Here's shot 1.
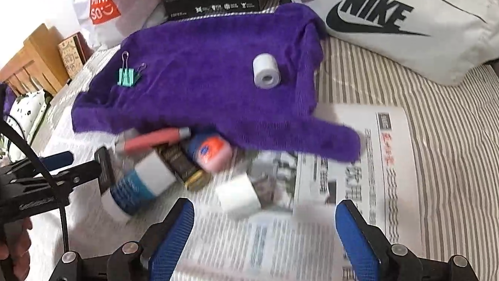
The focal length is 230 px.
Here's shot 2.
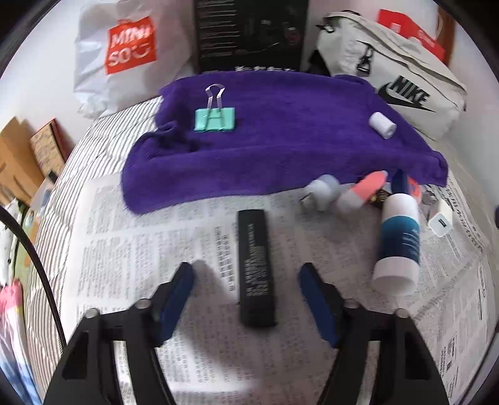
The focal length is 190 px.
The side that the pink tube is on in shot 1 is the left.
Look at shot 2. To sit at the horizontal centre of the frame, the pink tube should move left.
